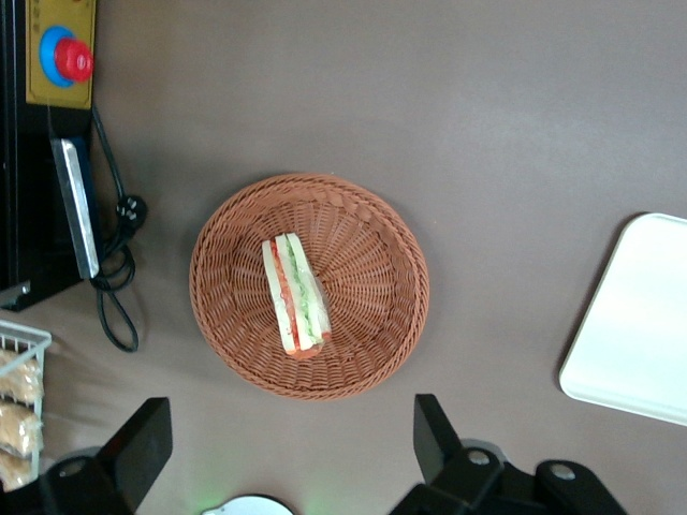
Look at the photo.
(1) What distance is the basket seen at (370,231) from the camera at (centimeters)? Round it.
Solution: 52 cm or so.
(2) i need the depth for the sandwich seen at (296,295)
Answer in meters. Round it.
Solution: The depth is 0.47 m.
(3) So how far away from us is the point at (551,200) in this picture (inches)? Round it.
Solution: 20 in or so.
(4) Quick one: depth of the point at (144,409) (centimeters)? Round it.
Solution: Roughly 13 cm.
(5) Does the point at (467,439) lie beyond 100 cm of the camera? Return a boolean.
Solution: false
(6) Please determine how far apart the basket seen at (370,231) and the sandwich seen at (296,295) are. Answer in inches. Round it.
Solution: Straight line: 5 in.
